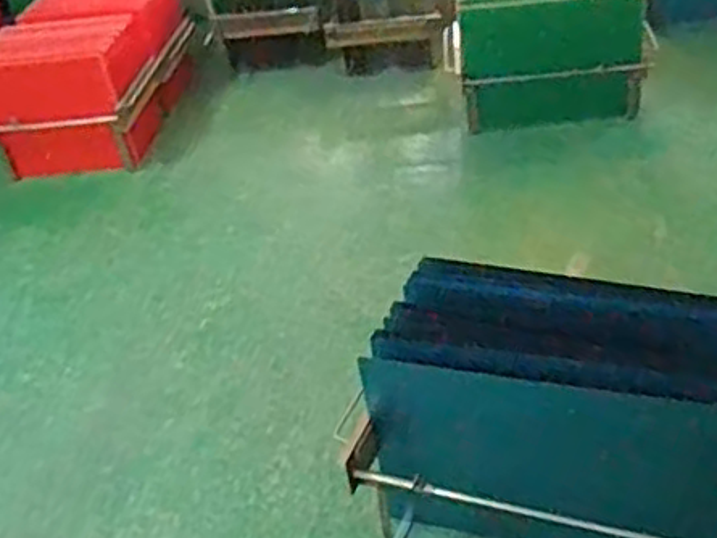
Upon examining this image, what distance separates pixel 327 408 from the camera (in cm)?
215.6

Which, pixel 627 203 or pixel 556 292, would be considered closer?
pixel 556 292

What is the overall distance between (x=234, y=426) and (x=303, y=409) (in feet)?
0.547

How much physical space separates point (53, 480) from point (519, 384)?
1.081m

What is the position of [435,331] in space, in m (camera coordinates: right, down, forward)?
(0.146, 0.117, 1.698)

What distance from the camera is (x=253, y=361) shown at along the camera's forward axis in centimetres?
235.3

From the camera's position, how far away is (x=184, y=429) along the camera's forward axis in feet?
7.135

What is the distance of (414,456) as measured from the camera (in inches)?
68.00

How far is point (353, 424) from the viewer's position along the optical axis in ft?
5.427

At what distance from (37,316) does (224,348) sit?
0.650 meters

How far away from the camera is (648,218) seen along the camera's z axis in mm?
2674

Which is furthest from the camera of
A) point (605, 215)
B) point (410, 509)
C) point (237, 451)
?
point (605, 215)

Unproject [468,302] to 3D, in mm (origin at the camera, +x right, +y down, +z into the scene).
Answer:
(206, 62, 1695)

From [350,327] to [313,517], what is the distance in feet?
2.090

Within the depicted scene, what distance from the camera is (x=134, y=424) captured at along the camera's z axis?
87.54 inches

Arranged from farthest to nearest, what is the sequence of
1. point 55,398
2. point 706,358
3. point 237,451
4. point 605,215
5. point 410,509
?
point 605,215
point 55,398
point 237,451
point 410,509
point 706,358

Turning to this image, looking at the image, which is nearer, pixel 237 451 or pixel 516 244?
pixel 237 451

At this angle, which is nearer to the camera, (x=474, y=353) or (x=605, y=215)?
(x=474, y=353)

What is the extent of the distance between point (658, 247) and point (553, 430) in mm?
997

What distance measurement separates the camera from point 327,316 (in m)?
2.434

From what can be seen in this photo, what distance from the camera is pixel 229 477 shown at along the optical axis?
6.538 feet

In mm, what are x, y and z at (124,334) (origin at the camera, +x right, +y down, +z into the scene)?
(-651, 183, 2572)

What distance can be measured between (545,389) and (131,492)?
36.61 inches
